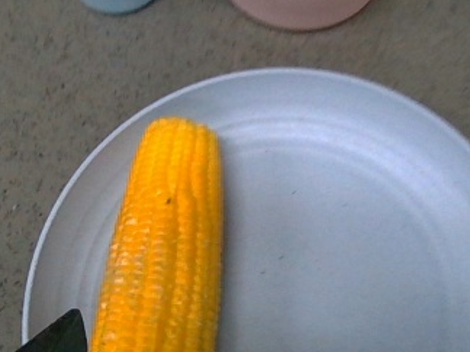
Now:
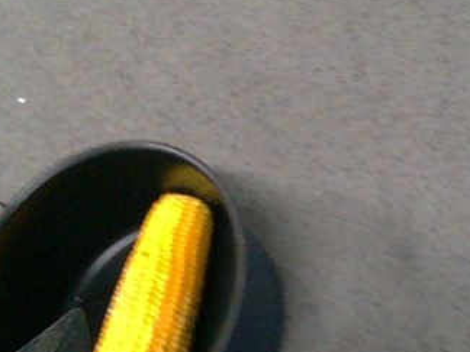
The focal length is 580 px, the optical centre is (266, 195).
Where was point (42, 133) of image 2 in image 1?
out of view
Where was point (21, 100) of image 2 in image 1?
out of view
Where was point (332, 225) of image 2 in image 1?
out of view
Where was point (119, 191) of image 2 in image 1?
out of view
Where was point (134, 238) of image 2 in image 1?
out of view
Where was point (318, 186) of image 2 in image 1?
out of view
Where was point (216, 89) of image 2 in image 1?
out of view
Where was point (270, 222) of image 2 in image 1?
out of view
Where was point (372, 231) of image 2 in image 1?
out of view
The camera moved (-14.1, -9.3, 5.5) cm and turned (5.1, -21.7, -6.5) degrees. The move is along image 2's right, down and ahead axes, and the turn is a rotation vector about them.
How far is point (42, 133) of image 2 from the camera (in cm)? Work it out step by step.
In image 1: out of view, so can't triangulate
Depth ≈ 48.7 cm
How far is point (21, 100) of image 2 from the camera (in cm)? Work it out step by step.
In image 1: out of view, so can't triangulate
Depth ≈ 51.8 cm
